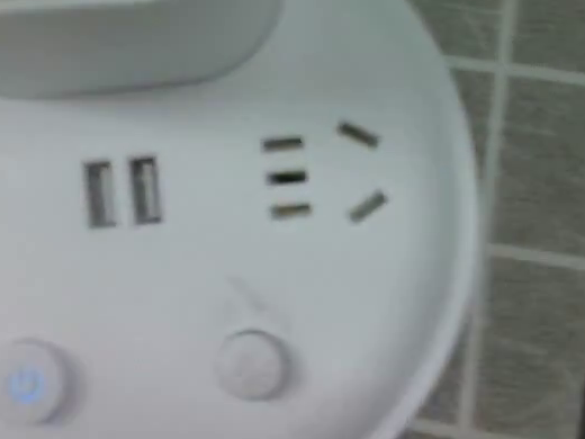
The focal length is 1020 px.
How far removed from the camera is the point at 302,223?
0.188m

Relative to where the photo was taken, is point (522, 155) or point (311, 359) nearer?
point (311, 359)

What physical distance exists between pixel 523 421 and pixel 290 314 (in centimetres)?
5.9

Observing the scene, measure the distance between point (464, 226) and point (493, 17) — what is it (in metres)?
0.054

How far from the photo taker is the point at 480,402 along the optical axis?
0.213 meters

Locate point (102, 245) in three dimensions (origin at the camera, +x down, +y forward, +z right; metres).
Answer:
(0.005, 0.189, -0.035)

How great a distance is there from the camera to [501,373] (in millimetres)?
213

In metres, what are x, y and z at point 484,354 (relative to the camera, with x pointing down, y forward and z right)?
(0.028, 0.214, 0.040)

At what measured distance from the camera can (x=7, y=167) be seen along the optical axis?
0.191 m

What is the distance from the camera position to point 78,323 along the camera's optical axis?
0.618 feet

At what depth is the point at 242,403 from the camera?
0.613 ft

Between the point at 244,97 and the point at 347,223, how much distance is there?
30mm

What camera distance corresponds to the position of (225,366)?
185 millimetres

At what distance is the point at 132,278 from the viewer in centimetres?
18.9

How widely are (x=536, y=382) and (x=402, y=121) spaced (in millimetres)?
64

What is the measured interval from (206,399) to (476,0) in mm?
102

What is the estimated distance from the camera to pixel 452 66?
0.716 feet

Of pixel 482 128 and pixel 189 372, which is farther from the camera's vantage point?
pixel 482 128

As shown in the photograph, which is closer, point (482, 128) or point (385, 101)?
point (385, 101)

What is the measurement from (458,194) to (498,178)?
0.029m

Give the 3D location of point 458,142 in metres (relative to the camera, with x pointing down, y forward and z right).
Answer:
(-0.014, 0.191, 0.031)
